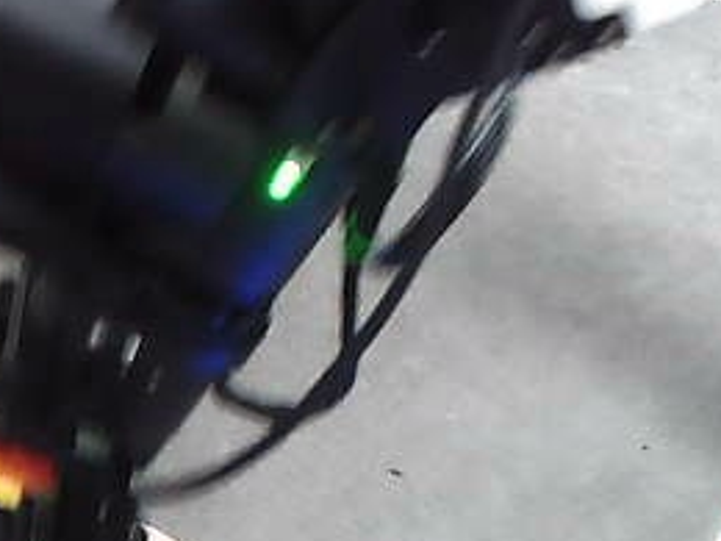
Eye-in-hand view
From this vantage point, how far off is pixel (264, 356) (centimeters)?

61.5 cm.

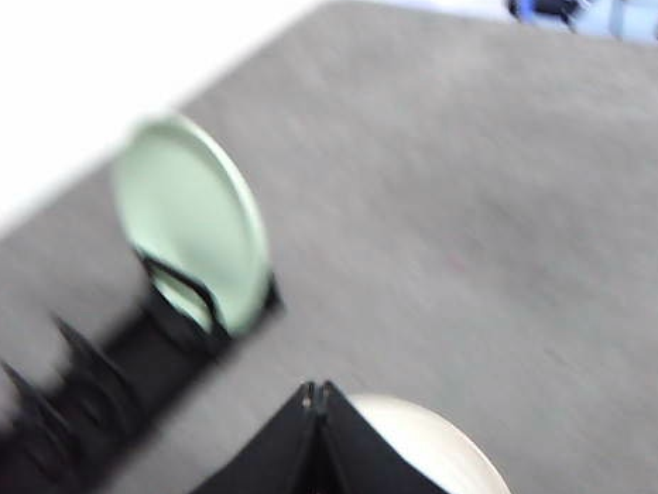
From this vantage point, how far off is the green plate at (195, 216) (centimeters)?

60.8 cm.

